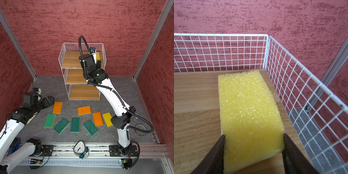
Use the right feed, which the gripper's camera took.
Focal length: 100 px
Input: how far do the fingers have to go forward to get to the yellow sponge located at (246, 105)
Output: ~2.8 cm
